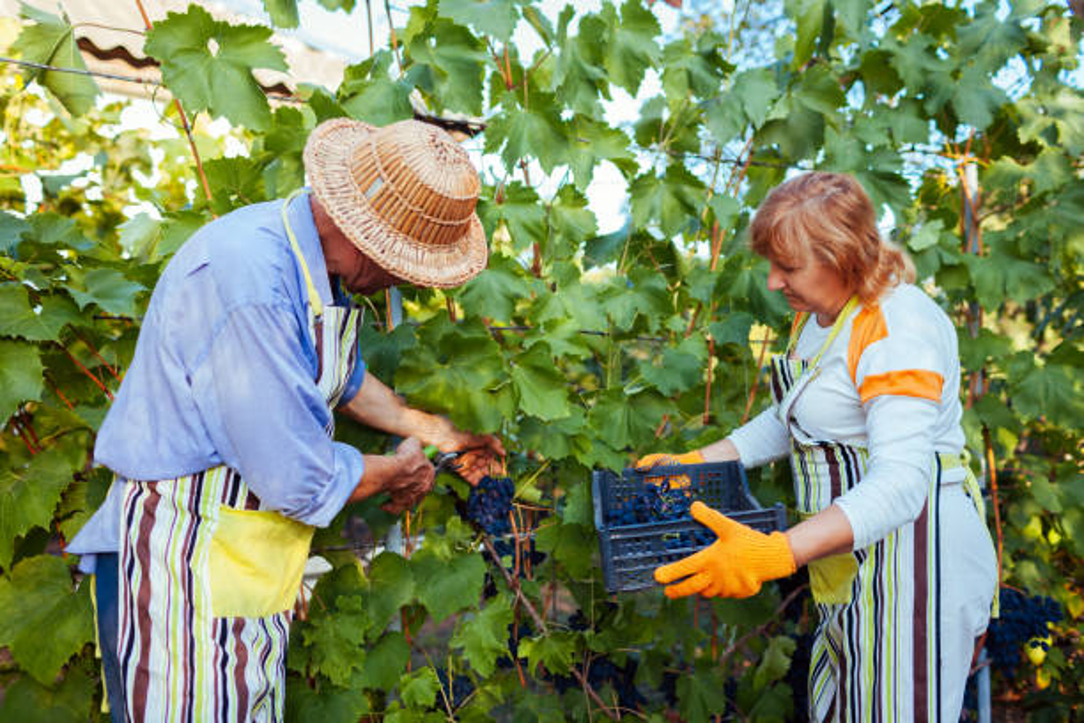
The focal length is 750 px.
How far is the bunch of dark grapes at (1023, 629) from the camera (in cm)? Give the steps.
Edge pixels: (1032, 594), (1007, 674)
True span ≈ 31.4 cm
Span in the image = √((1032 - 1007)² + (674 - 594)²) = 84 px
Distance from the camera = focal length · true span / span in the image = 750 · 31.4 / 84 = 280.4 cm
